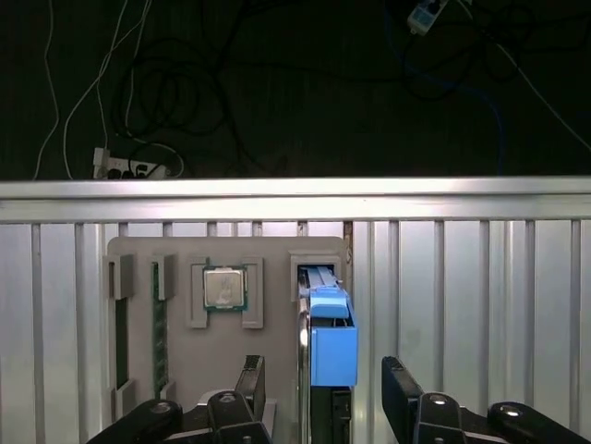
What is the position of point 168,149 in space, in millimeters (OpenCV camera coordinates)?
(-397, -241, 1141)

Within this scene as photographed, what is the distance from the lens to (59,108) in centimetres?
115.7

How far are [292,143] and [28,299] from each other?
0.898 metres

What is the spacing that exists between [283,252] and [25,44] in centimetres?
135.0

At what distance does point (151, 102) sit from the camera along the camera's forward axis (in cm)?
114.3

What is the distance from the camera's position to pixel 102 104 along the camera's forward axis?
1150 mm

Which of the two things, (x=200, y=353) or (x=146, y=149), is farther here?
(x=146, y=149)

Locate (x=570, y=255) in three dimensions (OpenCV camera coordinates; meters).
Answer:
(0.239, 0.025, 0.314)

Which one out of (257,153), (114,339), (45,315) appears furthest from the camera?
(257,153)

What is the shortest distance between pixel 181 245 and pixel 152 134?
3.125ft

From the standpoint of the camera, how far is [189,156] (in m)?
1.139

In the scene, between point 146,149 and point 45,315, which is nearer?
point 45,315

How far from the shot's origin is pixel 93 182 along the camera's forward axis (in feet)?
1.055

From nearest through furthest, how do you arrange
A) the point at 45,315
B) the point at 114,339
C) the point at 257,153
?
the point at 114,339, the point at 45,315, the point at 257,153

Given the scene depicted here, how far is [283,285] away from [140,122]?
103.2 cm

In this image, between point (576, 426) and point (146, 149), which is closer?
point (576, 426)

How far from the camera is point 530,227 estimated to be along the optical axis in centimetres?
31.6

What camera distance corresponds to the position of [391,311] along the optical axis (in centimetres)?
31.9

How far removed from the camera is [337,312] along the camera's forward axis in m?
0.158

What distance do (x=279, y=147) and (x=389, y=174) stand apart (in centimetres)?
35.0

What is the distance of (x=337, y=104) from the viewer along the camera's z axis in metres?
1.126

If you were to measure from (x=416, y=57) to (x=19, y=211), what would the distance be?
1128mm

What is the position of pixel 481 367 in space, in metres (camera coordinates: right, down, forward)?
(0.163, 0.123, 0.317)
